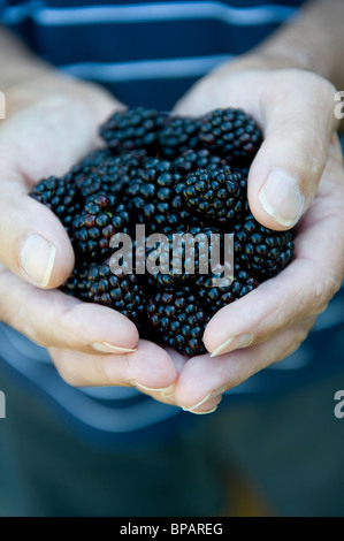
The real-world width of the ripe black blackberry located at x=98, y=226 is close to 0.7 in.
